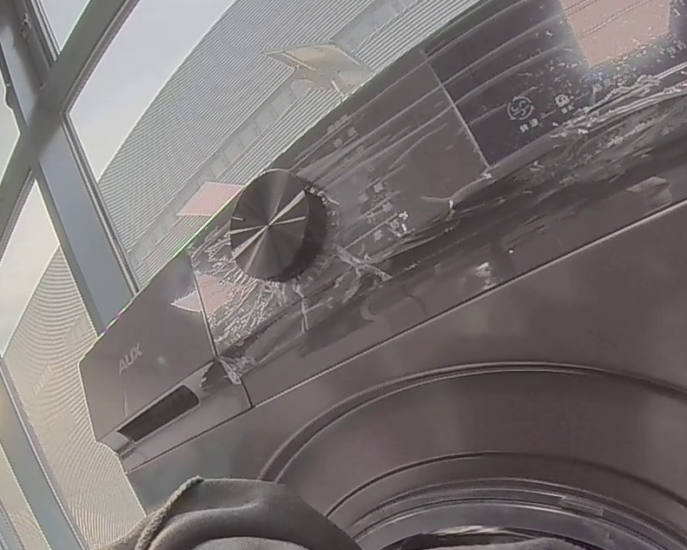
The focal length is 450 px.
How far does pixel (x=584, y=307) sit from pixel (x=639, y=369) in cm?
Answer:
3.6cm
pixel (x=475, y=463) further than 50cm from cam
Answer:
No
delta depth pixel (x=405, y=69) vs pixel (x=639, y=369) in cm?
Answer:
5.1cm
